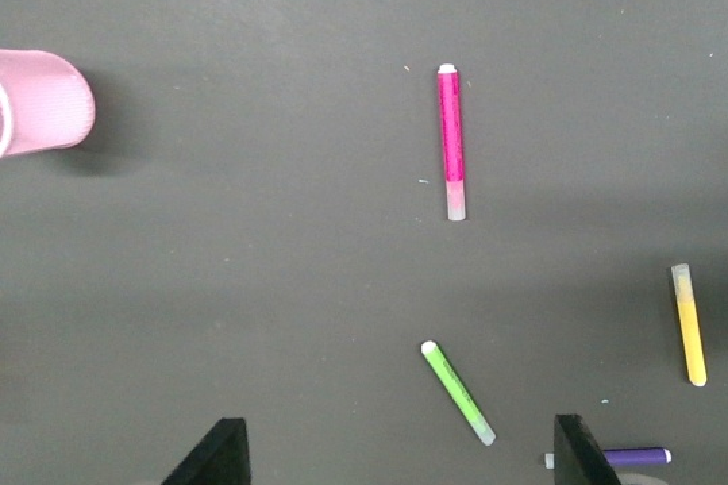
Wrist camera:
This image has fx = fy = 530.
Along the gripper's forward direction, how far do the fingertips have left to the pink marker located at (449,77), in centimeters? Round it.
approximately 29 centimeters
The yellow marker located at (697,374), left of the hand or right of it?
right
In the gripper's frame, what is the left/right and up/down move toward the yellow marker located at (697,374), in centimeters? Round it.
27 centimeters right, 9 centimeters down
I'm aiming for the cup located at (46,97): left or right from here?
left
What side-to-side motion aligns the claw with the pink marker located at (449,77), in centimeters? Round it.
2 centimeters right
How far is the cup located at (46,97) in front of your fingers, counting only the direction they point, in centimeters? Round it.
approximately 25 centimeters
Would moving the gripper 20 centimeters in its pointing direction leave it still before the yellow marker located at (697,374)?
yep
